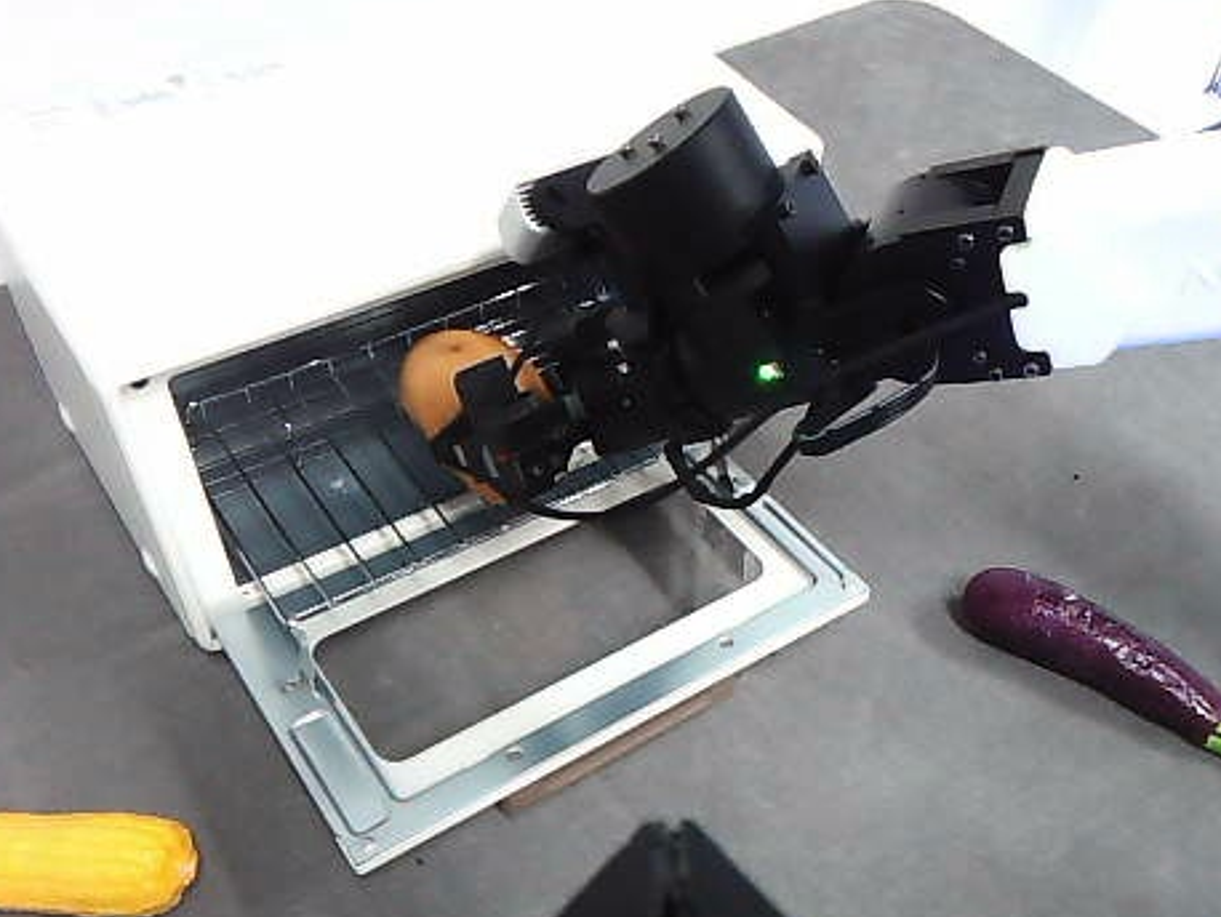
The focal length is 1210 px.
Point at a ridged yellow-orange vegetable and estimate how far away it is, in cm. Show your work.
Pixel: (38, 865)
Edge pixels: (34, 914), (39, 813)
Span in the image = √((39 − 34)² + (914 − 813)²) = 101 px
True span ≈ 4.3 cm
Depth = focal length × true span ÷ span in the image = 1210 × 4.3 ÷ 101 = 51.5 cm
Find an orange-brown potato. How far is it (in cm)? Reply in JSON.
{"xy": [449, 382], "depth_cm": 58.4}
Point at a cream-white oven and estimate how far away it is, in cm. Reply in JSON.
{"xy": [145, 163], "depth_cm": 54.5}
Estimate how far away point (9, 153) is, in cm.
54.5
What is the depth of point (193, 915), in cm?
54.9
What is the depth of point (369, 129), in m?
0.57
